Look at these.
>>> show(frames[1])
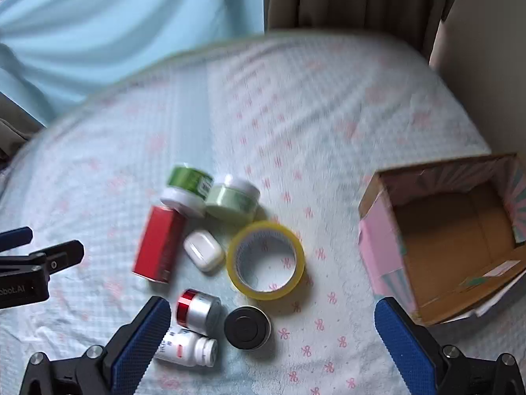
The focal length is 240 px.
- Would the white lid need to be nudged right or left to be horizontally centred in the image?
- Right
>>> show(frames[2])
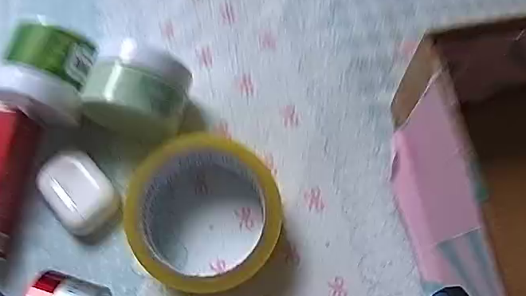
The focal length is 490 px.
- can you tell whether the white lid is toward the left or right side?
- Left
